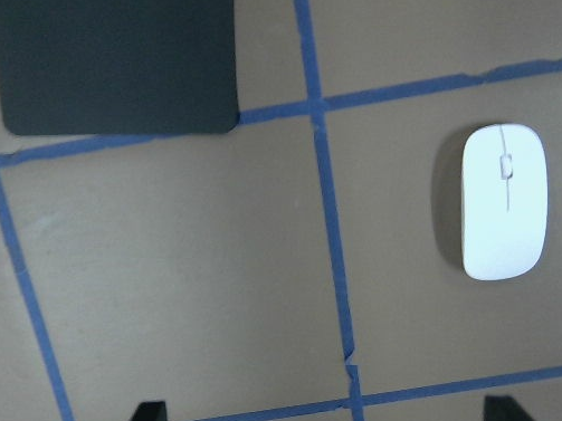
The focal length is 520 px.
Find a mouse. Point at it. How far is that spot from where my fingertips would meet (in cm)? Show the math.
Where the fingertips would meet: pixel (322, 409), depth ≈ 16.0 cm
Mouse: pixel (503, 204), depth ≈ 35.6 cm
Ahead = object depth − fingertip depth = 35.6 − 16.0 = 19.6 cm
Right of the fingertips ≈ 13.9 cm
Down from the fingertips ≈ -7.0 cm
Distance = √(ahead² + right² + down²) = √(19.6² + 13.9² + (-7.0)²) = 25.0 cm
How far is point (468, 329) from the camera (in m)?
0.409
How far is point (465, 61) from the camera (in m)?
0.354
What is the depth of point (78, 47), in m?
0.353
